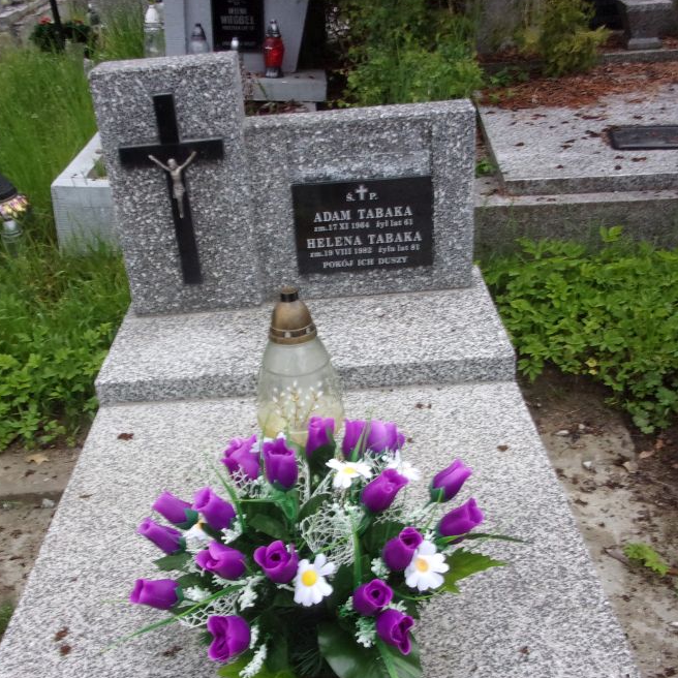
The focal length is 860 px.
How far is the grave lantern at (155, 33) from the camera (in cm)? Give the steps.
Endpoints: (152, 3), (155, 57)
True size ≈ 28.1 cm
Size in pixels = √((155 − 152)² + (57 − 3)²) = 54 px
Depth = focal length × true size / size in pixels = 860 × 28.1 / 54 = 447.5 cm
